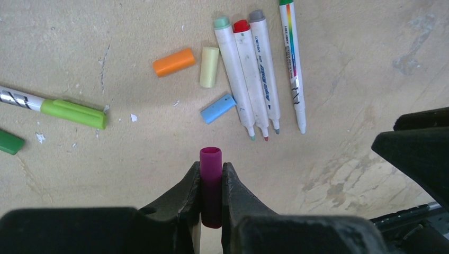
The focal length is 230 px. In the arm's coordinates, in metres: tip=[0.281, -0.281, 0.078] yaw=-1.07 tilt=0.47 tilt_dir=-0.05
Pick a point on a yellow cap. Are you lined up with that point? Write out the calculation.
Yellow cap: pixel (209, 58)
Going straight down, the gripper lands at: (200, 125)
Offset right in the image ≈ 0.008 m
Offset up in the image ≈ 0.060 m
Image right, in the arm's axes = (cos(yaw), sin(yaw)) = (cos(-1.07), sin(-1.07)) = (0.480, -0.877)
Image up, in the arm's axes = (-sin(yaw), cos(yaw)) = (0.877, 0.480)
Move = offset right × image right + offset up × image up = 0.008 × (0.480, -0.877) + 0.060 × (0.877, 0.480) = (0.056, 0.022) m
Goal = tip + move = (0.281, -0.281) + (0.056, 0.022) = (0.337, -0.259) m
Length of the move = √(0.056² + 0.022²) = 0.060 m
Lined up (within 0.02 m)? 0.060 ≥ 0.02, so no
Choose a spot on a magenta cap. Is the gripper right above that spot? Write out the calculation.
Magenta cap: pixel (210, 168)
Going straight down, the gripper lands at: (200, 125)
Offset right in the image ≈ -0.009 m, ignoring height (the point only appears right of the landing spot because of the viewpoint)
Offset up in the image ≈ 0.021 m, ignoring height (the point only appears below the landing spot because of the viewpoint)
Image right, in the arm's axes = (cos(yaw), sin(yaw)) = (cos(-1.07), sin(-1.07)) = (0.480, -0.877)
Image up, in the arm's axes = (-sin(yaw), cos(yaw)) = (0.877, 0.480)
Move = offset right × image right + offset up × image up = -0.009 × (0.480, -0.877) + 0.021 × (0.877, 0.480) = (0.014, 0.018) m
Goal = tip + move = (0.281, -0.281) + (0.014, 0.018) = (0.295, -0.263) m
Length of the move = √(0.014² + 0.018²) = 0.023 m
Lined up (within 0.02 m)? 0.023 ≥ 0.02, so no
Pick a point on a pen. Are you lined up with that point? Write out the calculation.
Pen: pixel (284, 10)
Going straight down, the gripper lands at: (200, 125)
Offset right in the image ≈ 0.066 m
Offset up in the image ≈ 0.093 m
Image right, in the arm's axes = (cos(yaw), sin(yaw)) = (cos(-1.07), sin(-1.07)) = (0.480, -0.877)
Image up, in the arm's axes = (-sin(yaw), cos(yaw)) = (0.877, 0.480)
Move = offset right × image right + offset up × image up = 0.066 × (0.480, -0.877) + 0.093 × (0.877, 0.480) = (0.113, -0.013) m
Goal = tip + move = (0.281, -0.281) + (0.113, -0.013) = (0.394, -0.294) m
Length of the move = √(0.113² + (-0.013)²) = 0.114 m
Lined up (within 0.02 m)? 0.114 ≥ 0.02, so no
